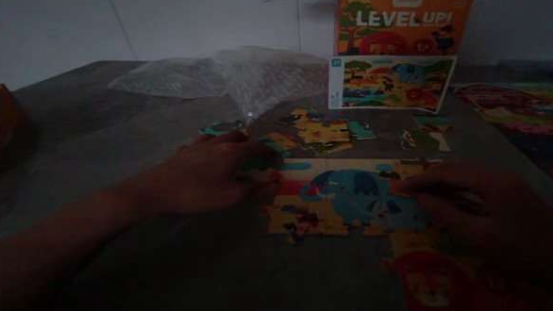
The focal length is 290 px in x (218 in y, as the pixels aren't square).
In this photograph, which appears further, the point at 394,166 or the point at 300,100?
the point at 300,100

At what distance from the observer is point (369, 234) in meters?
0.260

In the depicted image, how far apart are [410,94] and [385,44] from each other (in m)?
0.113

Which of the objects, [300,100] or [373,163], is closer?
[373,163]

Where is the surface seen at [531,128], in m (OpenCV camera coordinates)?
(0.361, -0.041, 0.359)

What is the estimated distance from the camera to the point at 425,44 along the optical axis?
15.55 inches

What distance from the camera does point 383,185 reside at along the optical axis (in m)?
0.303

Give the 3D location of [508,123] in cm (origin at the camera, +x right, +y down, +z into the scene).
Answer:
(33.9, -5.4, 37.6)

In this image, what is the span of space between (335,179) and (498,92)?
0.413 meters

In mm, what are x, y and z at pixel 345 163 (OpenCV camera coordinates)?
(78, 14, 338)

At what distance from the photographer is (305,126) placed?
0.412 meters

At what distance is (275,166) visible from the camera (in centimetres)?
34.8

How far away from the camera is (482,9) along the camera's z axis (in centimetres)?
48.7

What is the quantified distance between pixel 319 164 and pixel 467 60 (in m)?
0.539

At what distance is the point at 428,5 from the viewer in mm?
346

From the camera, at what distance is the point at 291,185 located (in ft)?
1.051

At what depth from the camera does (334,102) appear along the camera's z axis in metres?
0.447

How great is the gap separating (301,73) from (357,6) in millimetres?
162

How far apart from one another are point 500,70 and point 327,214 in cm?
60.7

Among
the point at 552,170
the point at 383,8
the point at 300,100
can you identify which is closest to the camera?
the point at 552,170

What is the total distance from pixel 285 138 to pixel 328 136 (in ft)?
0.185

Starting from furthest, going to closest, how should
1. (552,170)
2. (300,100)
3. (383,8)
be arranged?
(300,100) > (383,8) > (552,170)

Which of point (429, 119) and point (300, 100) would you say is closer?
point (429, 119)
